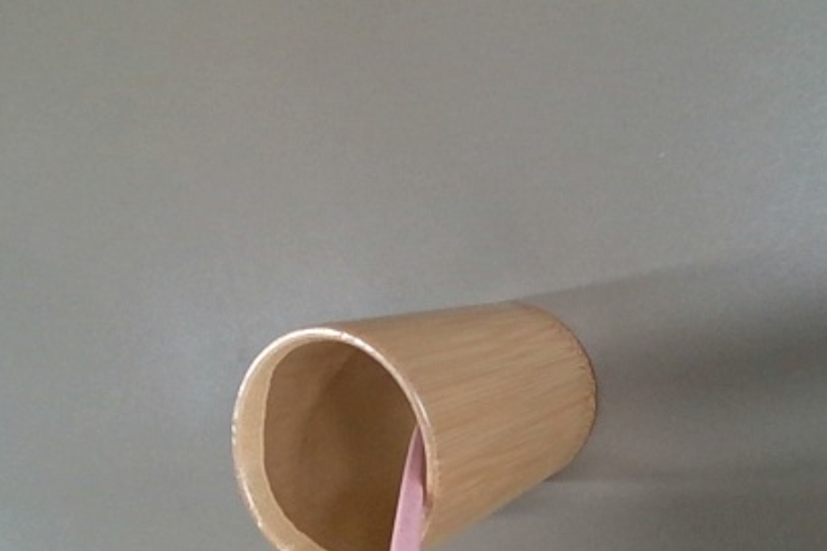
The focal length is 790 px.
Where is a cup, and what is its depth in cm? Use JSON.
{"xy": [492, 411], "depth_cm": 25.3}
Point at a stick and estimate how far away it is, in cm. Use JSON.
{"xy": [405, 533], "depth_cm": 18.0}
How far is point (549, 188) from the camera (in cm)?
32.5
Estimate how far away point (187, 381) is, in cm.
45.1
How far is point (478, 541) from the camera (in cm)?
36.6
